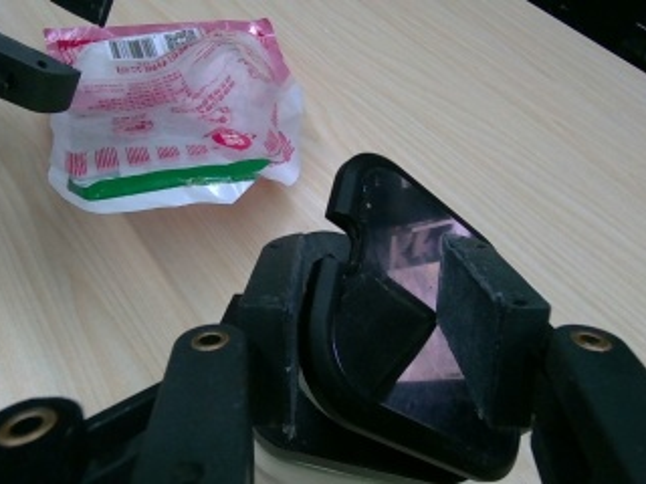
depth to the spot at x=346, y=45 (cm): 38
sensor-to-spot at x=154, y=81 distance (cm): 28
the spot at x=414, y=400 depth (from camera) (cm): 10
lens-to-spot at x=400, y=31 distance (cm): 40
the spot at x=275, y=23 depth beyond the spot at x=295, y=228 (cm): 12
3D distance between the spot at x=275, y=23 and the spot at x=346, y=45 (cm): 6
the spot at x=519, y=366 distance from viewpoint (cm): 7
